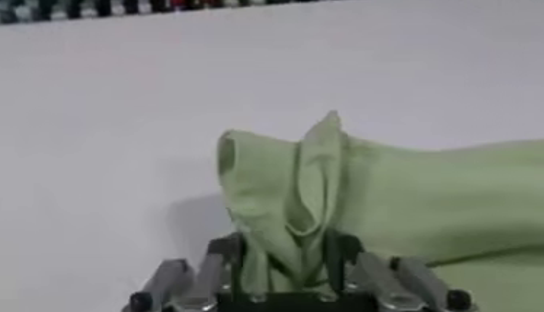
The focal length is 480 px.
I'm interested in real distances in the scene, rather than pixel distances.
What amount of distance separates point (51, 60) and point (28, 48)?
0.039 m

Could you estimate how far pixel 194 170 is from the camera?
0.276m

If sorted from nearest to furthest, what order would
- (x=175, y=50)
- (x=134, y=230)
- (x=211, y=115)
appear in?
(x=134, y=230) < (x=211, y=115) < (x=175, y=50)

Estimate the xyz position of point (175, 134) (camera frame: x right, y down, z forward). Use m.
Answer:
(-0.062, -0.014, 0.302)

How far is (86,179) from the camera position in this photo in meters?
0.272

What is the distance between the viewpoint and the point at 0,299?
0.212 m

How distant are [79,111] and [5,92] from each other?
7.5 cm

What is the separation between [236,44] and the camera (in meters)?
0.400

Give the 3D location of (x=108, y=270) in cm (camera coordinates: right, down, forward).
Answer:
(-7.6, 5.3, 22.2)

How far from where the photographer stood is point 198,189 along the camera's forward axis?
10.33 inches

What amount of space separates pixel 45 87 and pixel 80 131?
74 mm

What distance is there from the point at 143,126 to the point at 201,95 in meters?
0.050

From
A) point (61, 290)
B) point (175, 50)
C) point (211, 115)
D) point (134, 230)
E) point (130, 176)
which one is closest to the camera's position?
point (61, 290)

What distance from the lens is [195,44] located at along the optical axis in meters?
0.402

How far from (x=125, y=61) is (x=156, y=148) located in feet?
0.409

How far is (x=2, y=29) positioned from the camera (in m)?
0.444

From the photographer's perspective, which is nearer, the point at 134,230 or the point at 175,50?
the point at 134,230

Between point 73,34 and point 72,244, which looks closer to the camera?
point 72,244

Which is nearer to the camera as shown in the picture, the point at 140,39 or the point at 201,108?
the point at 201,108

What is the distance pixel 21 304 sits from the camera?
210 millimetres

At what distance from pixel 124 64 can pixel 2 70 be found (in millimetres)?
103

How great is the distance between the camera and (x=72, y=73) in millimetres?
371

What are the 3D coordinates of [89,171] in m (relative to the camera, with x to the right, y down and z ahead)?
(-0.107, 0.009, 0.278)
